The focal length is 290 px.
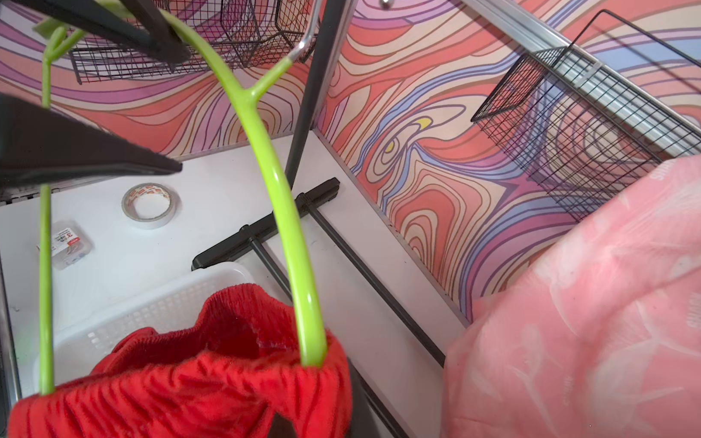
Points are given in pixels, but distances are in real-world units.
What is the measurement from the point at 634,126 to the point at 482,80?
225 mm

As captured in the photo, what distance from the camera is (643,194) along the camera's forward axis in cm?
28.7

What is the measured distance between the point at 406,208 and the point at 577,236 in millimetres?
464

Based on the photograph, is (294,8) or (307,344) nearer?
(307,344)

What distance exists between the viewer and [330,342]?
87 millimetres

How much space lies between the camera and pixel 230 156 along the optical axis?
2.275ft

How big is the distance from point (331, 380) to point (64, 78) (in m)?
0.65

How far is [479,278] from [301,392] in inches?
26.86

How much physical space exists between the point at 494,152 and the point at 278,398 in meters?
0.60

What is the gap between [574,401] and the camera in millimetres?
284

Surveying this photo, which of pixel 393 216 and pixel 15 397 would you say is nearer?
pixel 15 397

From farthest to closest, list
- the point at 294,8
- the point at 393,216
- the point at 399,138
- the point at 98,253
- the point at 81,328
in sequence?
1. the point at 393,216
2. the point at 399,138
3. the point at 294,8
4. the point at 98,253
5. the point at 81,328

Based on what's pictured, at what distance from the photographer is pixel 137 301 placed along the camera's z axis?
1.206 ft

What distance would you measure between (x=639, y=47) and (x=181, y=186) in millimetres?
782

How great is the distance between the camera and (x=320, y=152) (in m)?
0.83

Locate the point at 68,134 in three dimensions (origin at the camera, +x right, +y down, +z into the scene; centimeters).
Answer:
(-10.6, -3.0, 9.7)

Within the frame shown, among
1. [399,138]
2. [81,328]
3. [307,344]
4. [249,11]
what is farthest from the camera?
[399,138]

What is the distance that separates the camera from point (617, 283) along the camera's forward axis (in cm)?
29.2

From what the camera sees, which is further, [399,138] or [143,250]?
[399,138]

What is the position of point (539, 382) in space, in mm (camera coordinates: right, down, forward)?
(178, 145, 303)

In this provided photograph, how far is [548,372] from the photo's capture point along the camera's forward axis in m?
0.30

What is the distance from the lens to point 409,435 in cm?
51.6

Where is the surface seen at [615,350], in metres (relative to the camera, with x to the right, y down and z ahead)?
(0.218, 0.101, 0.270)
